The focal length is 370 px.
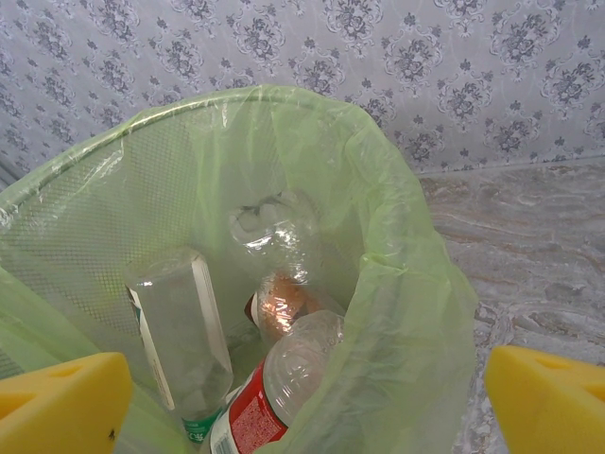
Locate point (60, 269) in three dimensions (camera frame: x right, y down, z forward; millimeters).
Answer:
(-172, 29, 259)

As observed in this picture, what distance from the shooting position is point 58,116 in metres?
0.60

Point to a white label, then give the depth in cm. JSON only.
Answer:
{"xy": [154, 357], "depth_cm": 29.8}

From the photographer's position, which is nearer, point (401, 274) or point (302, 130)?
point (401, 274)

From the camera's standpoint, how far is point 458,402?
116 millimetres

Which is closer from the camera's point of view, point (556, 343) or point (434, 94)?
point (556, 343)

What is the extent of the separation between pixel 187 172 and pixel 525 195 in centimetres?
40.6

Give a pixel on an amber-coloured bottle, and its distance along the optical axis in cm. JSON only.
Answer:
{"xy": [284, 307], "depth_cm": 33.8}

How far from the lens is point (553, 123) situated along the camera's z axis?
1.517 feet

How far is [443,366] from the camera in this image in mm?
111

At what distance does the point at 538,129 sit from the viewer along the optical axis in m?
0.47

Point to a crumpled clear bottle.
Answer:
[274,222]

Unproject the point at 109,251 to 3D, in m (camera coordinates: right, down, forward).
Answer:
(-0.151, 0.018, 0.286)

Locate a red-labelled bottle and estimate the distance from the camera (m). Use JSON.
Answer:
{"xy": [269, 402], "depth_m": 0.193}

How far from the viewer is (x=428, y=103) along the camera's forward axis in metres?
0.47

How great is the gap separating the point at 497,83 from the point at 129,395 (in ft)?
1.61

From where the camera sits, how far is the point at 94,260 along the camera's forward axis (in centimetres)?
27.8

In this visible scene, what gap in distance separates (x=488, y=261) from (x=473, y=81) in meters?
0.21

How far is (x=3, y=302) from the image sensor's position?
0.713 ft

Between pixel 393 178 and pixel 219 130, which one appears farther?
pixel 219 130

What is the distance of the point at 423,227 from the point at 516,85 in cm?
40.6
